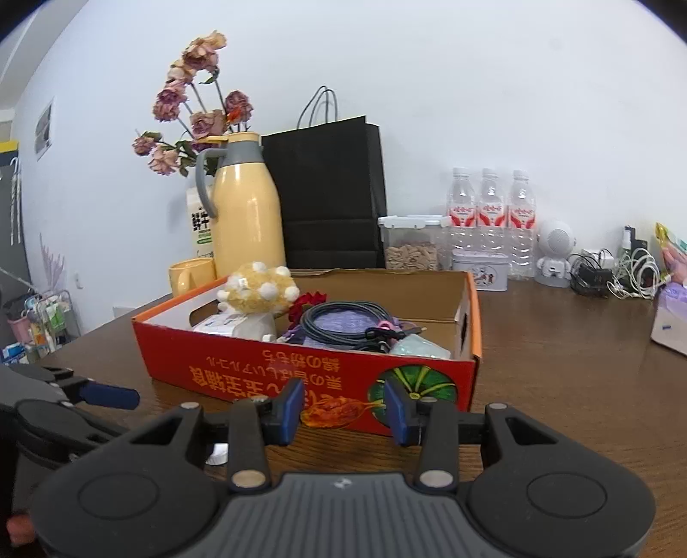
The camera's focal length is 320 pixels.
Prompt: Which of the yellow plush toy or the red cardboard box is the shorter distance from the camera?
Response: the red cardboard box

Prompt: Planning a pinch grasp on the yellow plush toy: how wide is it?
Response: It's about 55 mm across.

